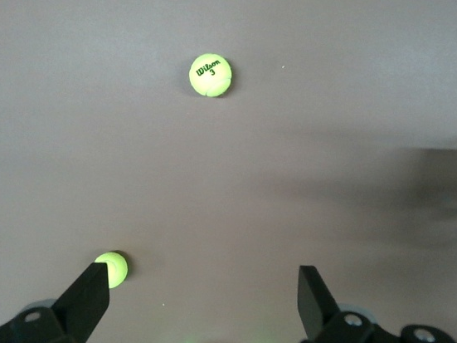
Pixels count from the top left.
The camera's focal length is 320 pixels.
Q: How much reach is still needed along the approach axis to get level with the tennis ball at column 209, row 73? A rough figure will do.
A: 0.35m
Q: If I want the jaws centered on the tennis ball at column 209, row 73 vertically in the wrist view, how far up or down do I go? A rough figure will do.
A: 0.17m up
